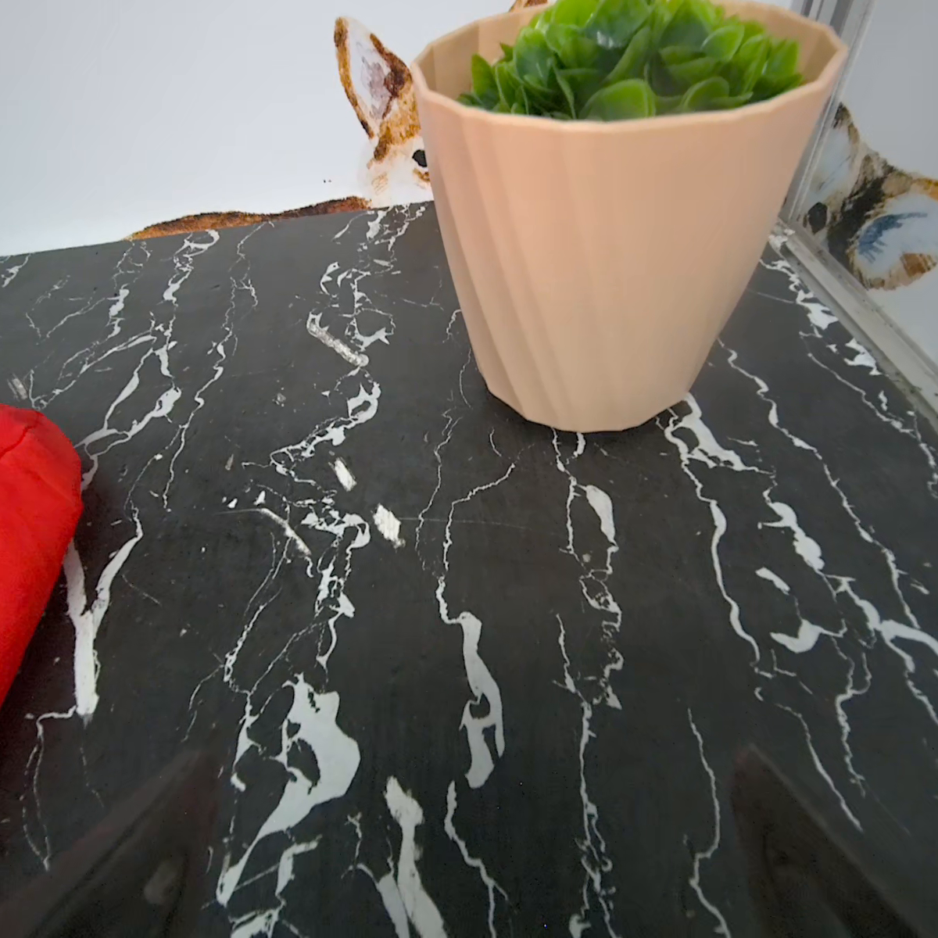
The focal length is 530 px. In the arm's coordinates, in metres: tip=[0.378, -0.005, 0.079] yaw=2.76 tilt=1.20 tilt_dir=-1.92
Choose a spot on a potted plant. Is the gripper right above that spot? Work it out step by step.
Potted plant: pixel (614, 154)
Where the gripper would land: (496, 847)
Error right in the image ~ 0.038 m
Error up in the image ~ 0.124 m
Image right, in the arm's axes = (cos(yaw), sin(yaw)) = (cos(2.76), sin(2.76)) = (-0.928, 0.372)
Image up, in the arm's axes = (-sin(yaw), cos(yaw)) = (-0.372, -0.928)
Move = error right * image right + error up * image up = 0.038 * (-0.928, 0.372) + 0.124 * (-0.372, -0.928) = (-0.081, -0.101) m
New position = tip + move = (0.378, -0.005) + (-0.081, -0.101) = (0.297, -0.106) m
Distance to move = sqrt((-0.081)**2 + (-0.101)**2) = 0.129 m
Lined up (within 0.02 m)? 0.129 >= 0.02, so no
